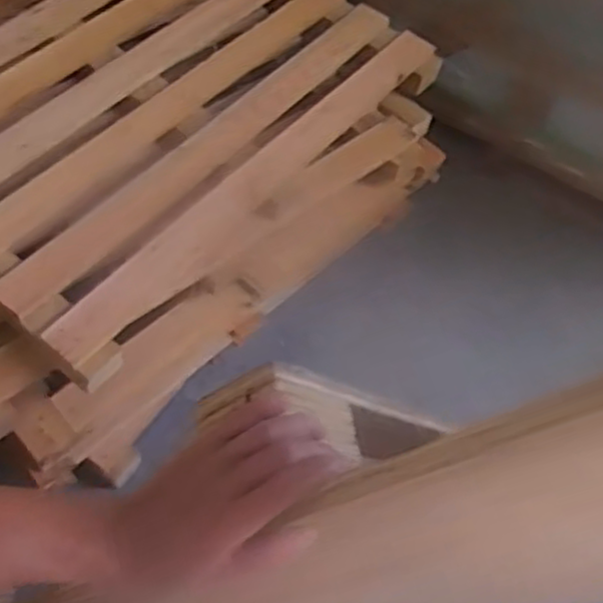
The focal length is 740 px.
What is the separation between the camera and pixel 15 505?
1.510 ft

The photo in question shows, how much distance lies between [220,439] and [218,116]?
1078mm

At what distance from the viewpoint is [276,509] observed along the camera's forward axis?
459 mm

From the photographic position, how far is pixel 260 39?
161.6cm

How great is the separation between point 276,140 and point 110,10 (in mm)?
505

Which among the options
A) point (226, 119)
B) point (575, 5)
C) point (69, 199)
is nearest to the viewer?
point (69, 199)

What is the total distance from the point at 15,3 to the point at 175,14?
1.525 feet

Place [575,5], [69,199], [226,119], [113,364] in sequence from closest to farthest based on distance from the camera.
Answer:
[113,364]
[69,199]
[226,119]
[575,5]

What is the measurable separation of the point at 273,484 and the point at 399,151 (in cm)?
122.1

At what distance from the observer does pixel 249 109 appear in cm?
148.9

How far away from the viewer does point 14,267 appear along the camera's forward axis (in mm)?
1232

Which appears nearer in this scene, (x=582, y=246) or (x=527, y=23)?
(x=527, y=23)

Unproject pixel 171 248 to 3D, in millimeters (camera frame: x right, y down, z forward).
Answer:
(-228, -92, 1292)

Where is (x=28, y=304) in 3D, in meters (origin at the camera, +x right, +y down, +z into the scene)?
(-0.450, 0.004, 1.201)

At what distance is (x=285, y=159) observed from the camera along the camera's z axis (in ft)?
4.843

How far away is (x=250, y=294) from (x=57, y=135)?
0.490 meters

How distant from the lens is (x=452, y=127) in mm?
2064

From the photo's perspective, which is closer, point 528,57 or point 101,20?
point 101,20

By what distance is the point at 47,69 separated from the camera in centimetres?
148.5

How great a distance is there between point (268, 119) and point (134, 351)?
1.749ft

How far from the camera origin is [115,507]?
1.573 feet

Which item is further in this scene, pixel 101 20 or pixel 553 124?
pixel 553 124

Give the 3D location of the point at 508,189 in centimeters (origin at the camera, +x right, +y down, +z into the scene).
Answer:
(61.6, -33.5, 225.8)
